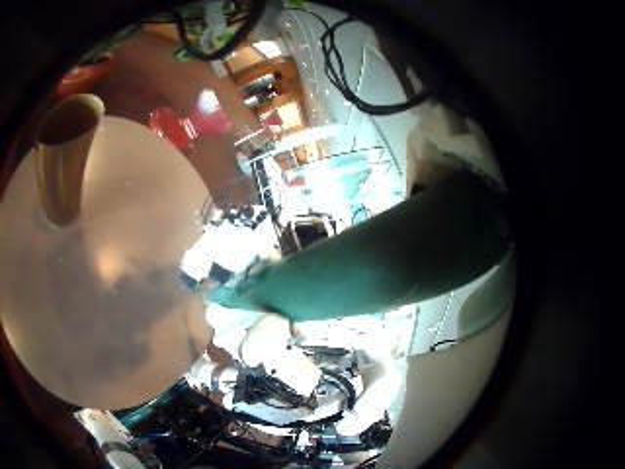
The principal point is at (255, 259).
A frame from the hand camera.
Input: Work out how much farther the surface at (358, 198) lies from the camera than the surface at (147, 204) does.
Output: 2.97 meters
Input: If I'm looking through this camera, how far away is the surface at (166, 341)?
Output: 0.35 meters
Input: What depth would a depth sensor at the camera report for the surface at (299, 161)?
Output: 4.69 meters
